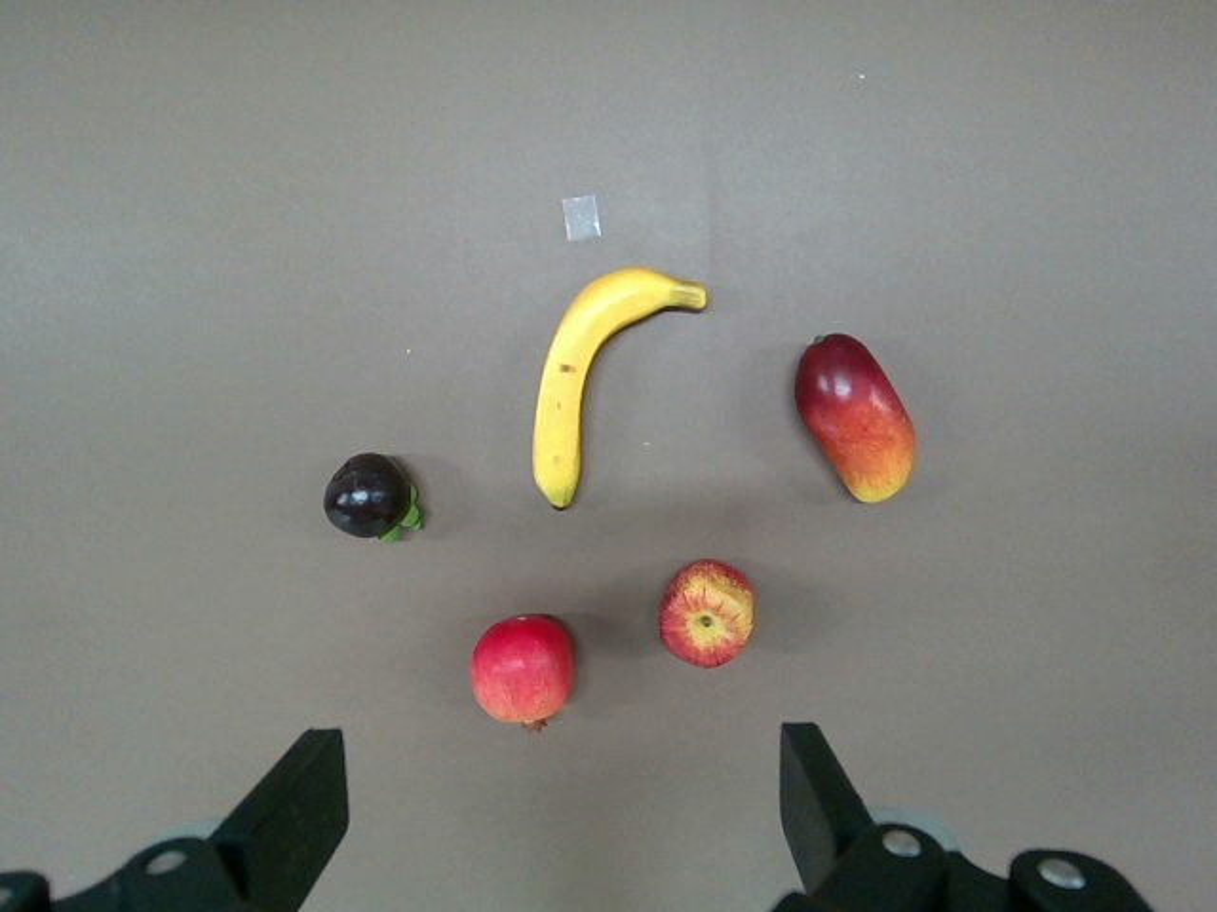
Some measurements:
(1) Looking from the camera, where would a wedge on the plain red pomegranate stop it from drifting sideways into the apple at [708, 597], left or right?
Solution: Right
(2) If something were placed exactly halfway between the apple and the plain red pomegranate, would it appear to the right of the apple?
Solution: No
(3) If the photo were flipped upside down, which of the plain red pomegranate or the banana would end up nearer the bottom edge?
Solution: The banana
